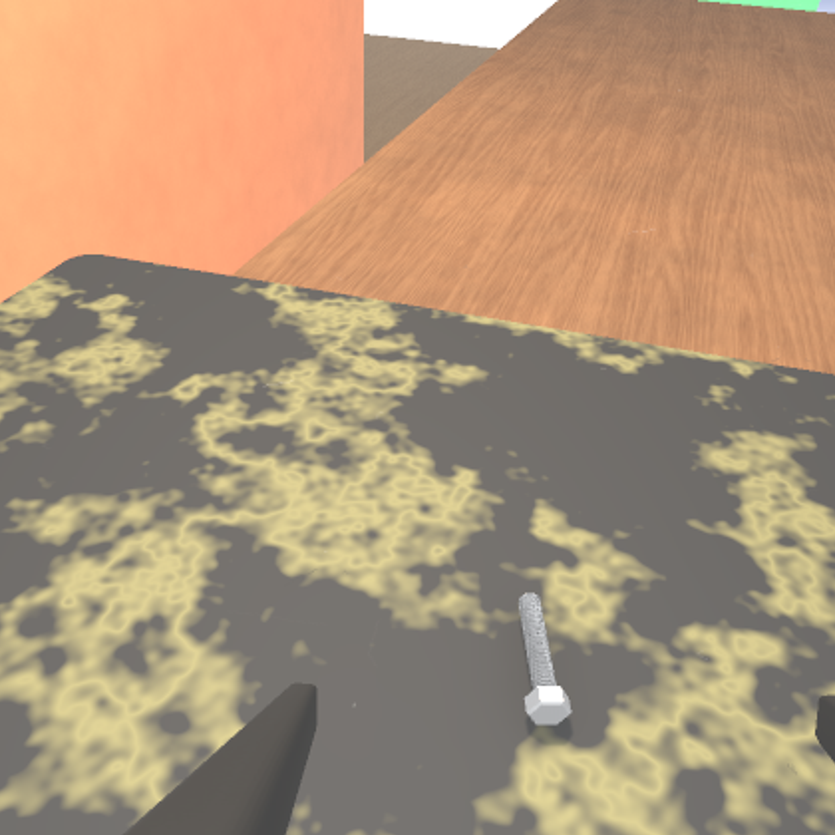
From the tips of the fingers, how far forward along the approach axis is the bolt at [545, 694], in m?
0.044 metres
